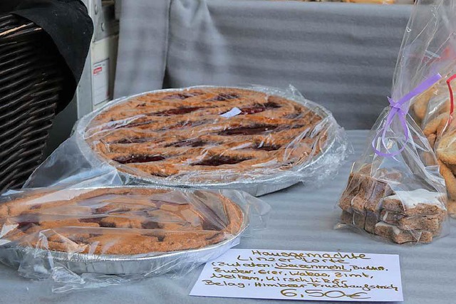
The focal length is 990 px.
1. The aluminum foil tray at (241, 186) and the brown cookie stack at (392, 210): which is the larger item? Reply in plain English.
The aluminum foil tray is bigger in reality.
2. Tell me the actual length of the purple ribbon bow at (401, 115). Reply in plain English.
Around 9.8 cm, longest side.
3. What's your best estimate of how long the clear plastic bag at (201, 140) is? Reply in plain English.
It measures roughly 36.1 cm.
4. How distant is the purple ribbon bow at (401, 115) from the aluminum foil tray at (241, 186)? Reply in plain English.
That's roughly 18.0 cm.
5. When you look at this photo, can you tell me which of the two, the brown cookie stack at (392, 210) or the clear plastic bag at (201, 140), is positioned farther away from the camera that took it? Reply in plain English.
The clear plastic bag, I'd say.
